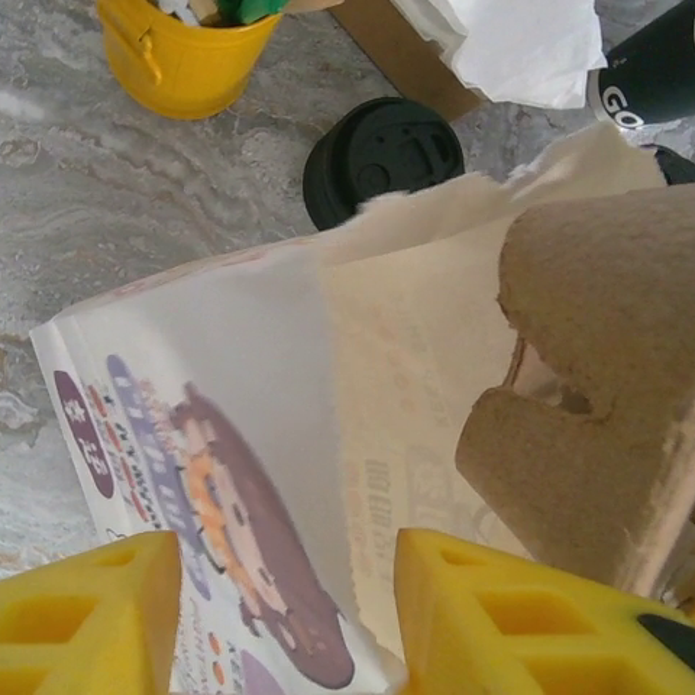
Operator: If paper is unrolled rightward across the image from beyond both, which of the dark cup located at (662, 73) or the black lid located at (384, 154) vanishes under it first?
1) the black lid
2) the dark cup
Robot: 1
Operator: If the arm adds an item to the left end of the row formed by the black lid located at (384, 154) and the dark cup located at (662, 73), which one does it go next to, the black lid located at (384, 154) or the dark cup located at (662, 73)?
1) the dark cup
2) the black lid
Robot: 2
